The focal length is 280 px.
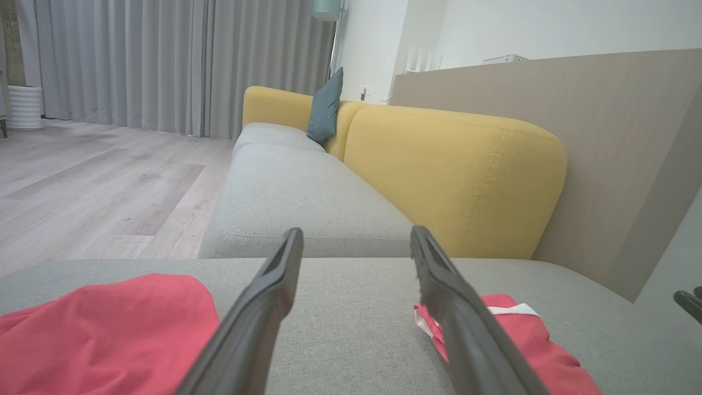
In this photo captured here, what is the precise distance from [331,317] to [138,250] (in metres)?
1.023

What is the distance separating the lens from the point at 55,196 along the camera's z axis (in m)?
1.262

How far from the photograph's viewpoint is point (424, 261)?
8.5 cm

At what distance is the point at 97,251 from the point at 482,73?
5.230 ft

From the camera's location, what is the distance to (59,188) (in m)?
1.355

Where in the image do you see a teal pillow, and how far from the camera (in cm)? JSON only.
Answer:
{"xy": [326, 106], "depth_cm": 186.2}

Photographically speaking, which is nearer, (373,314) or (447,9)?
(373,314)

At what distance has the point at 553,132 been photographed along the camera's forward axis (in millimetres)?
820

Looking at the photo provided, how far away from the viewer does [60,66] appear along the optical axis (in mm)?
2761

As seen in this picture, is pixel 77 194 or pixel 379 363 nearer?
pixel 379 363

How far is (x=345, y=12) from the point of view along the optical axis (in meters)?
3.110

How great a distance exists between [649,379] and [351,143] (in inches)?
56.25

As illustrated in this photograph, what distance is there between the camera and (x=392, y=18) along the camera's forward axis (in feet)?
6.296

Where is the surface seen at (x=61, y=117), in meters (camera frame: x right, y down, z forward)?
(-3.089, -0.863, 2.882)

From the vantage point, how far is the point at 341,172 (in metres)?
1.226

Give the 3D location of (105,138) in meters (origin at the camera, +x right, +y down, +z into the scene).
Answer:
(-2.207, -0.531, 2.469)

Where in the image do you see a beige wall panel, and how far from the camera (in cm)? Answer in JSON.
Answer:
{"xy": [614, 138], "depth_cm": 66.6}

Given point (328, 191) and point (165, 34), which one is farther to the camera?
point (165, 34)

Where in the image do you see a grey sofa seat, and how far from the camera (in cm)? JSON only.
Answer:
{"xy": [298, 194], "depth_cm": 78.6}

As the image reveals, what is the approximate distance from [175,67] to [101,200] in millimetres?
2352

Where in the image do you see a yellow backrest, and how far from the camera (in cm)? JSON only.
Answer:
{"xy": [456, 177], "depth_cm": 73.1}
